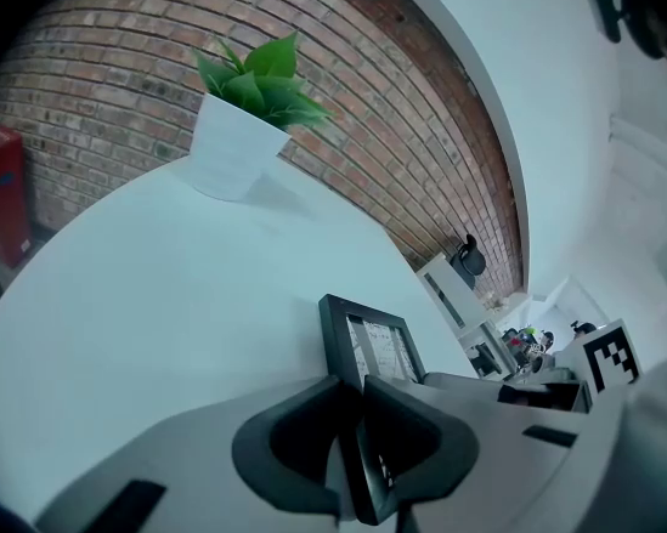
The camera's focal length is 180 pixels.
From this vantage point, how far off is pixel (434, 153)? I'd say 63.4 cm.
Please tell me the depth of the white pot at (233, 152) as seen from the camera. It's about 15.7 cm away.
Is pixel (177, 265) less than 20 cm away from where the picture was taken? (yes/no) yes
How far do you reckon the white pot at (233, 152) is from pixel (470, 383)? About 29.8 cm.
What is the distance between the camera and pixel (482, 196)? That's 80.2 cm.
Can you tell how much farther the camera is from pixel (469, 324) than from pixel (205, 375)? That's about 50.0 cm.
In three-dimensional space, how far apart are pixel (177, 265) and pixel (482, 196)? It's about 121.5 cm.
